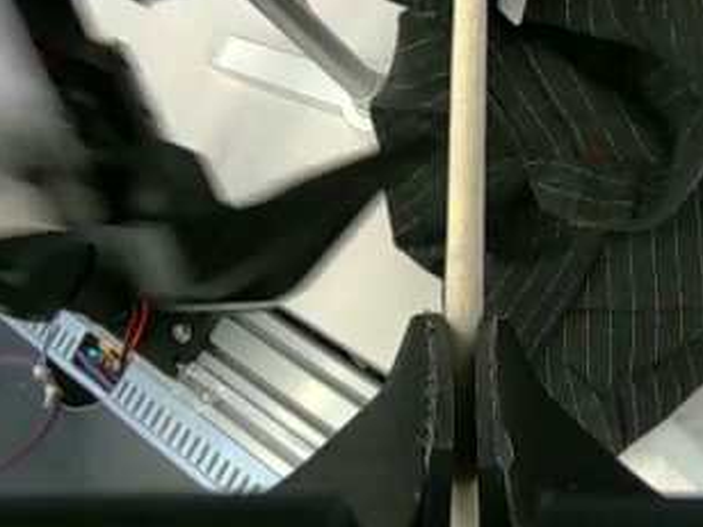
Input: Give me the depth of the spot at (55, 482). Measure in cm. No need to be exact.
Output: 75 cm
Input: What's the camera depth reading for the spot at (291, 126), in cm? No need to be exact.
Output: 73 cm
Input: What is the distance between the camera and the spot at (558, 309), in cm? No need to be exact.
Output: 44 cm
Input: Please tell me whether the spot at (58, 516) or the spot at (227, 318) is farther from the camera.
Output: the spot at (227, 318)
Input: Give me the depth of the spot at (176, 352). Measure in cm. No need to be exact.
Output: 71 cm
Input: what is distance of the spot at (621, 441) to the camera
Measure in cm. No need to be exact.
Output: 44 cm
Input: how far away is the spot at (55, 482) from the spot at (58, 516)
Measure in cm. No need to be exact.
Output: 76 cm
